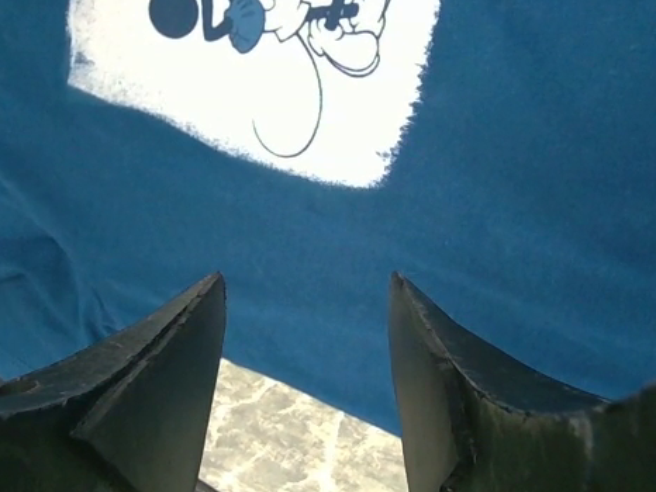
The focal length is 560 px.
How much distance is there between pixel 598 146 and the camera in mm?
202

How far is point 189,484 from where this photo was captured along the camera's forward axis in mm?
115

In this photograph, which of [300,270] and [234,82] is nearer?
[234,82]

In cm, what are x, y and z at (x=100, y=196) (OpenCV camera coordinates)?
(-12.5, -2.8, 30.2)

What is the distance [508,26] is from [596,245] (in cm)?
9.0

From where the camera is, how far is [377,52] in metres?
0.221

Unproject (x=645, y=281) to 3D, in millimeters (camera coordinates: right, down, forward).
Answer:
(121, 14, 212)

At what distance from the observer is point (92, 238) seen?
31.3 cm

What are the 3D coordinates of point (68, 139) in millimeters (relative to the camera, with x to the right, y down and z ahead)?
(-142, -58, 298)

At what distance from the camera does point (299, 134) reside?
246 mm

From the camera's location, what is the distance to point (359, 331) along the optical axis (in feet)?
0.880

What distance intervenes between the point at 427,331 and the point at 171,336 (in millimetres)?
47

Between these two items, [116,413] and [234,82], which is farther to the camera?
[234,82]

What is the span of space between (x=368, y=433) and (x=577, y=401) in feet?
0.764

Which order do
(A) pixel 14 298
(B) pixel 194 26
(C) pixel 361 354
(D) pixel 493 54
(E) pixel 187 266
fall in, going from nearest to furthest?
(D) pixel 493 54 < (B) pixel 194 26 < (C) pixel 361 354 < (E) pixel 187 266 < (A) pixel 14 298

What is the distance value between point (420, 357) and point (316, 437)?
0.728ft

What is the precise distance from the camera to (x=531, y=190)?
217mm

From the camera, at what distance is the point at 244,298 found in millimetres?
289

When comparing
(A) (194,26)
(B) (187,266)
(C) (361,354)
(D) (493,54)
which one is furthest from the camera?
(B) (187,266)

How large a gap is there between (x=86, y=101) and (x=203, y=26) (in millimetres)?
84

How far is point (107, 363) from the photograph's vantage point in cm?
8.8

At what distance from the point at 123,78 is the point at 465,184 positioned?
0.175 metres

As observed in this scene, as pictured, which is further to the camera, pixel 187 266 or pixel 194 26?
pixel 187 266
